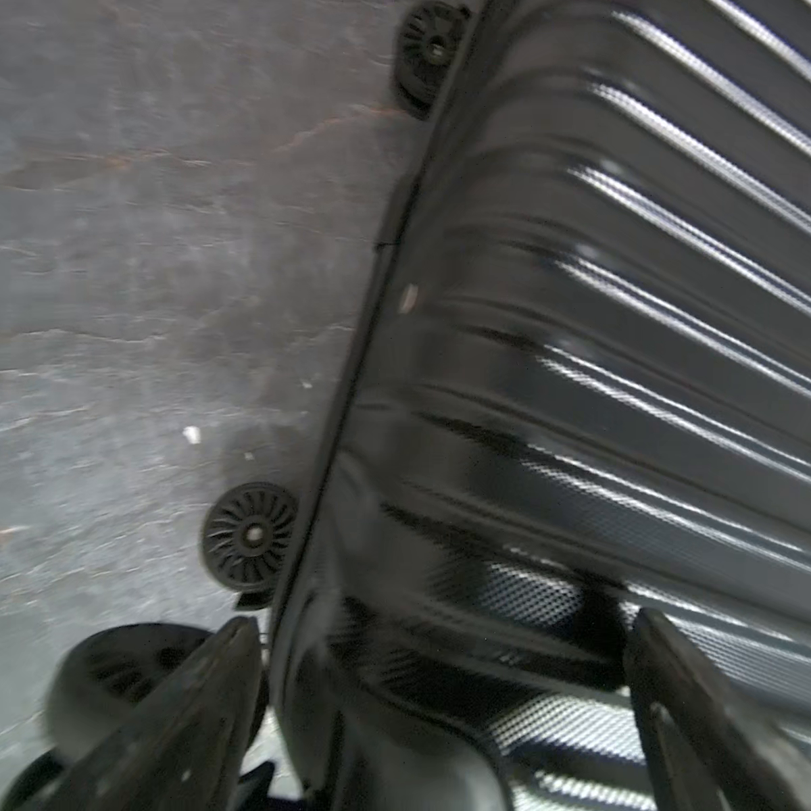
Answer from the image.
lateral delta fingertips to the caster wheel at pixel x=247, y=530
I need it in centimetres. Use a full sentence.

The horizontal offset in the image from the tool tip to the caster wheel at pixel x=247, y=530 is 11.4 cm left.

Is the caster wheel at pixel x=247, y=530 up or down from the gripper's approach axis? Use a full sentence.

For pointing at the caster wheel at pixel x=247, y=530, the required vertical shift in the gripper frame is down.

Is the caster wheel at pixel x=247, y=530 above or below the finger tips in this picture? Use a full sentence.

In the picture, the caster wheel at pixel x=247, y=530 is above the finger tips.

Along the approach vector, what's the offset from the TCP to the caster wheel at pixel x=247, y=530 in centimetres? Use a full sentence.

Measured along the approach axis, the fingertips are short of the caster wheel at pixel x=247, y=530 by 14.2 cm.

